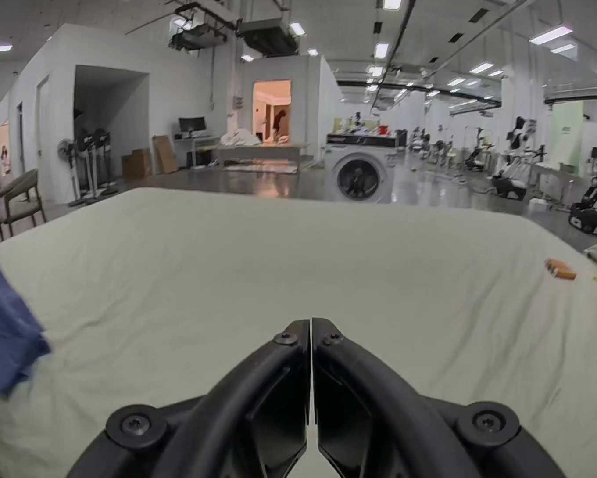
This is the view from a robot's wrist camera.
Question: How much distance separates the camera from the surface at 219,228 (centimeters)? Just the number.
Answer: 72.2

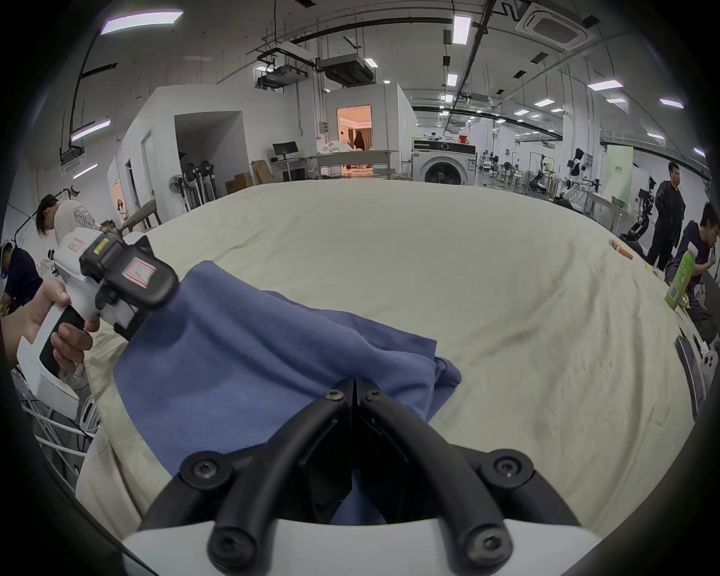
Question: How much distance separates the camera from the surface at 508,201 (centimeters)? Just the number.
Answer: 59.1

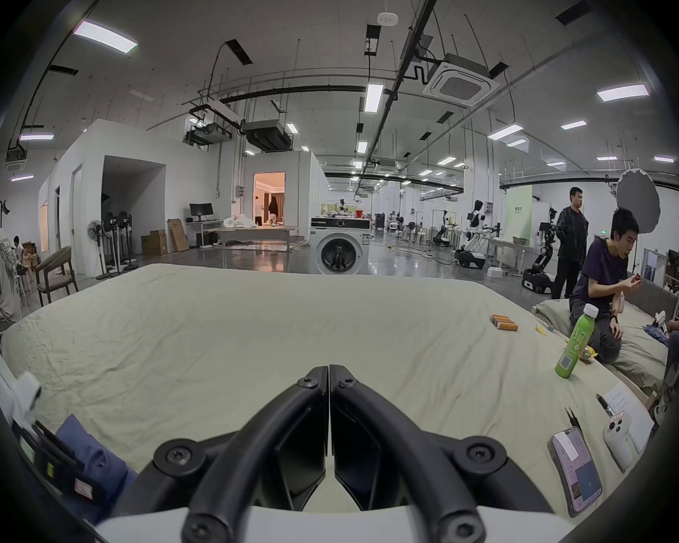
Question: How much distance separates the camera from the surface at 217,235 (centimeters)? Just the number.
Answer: 562.5

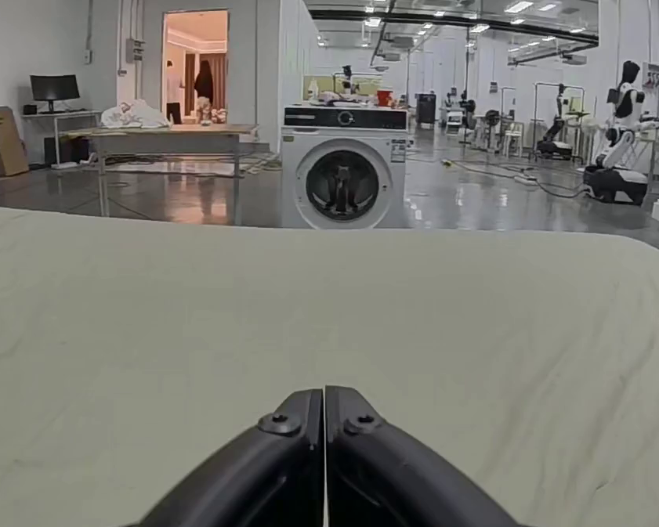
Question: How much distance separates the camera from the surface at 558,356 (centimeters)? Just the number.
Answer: 51.2

